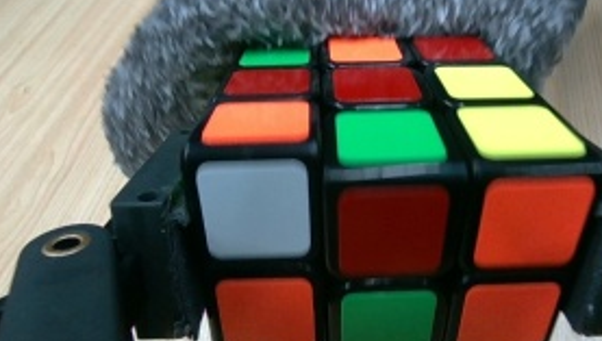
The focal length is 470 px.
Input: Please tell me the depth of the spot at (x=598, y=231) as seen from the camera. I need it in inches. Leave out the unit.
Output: 2.8
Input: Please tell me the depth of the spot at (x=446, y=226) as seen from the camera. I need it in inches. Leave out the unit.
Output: 2.7
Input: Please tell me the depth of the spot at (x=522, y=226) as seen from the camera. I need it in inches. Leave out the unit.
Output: 2.7
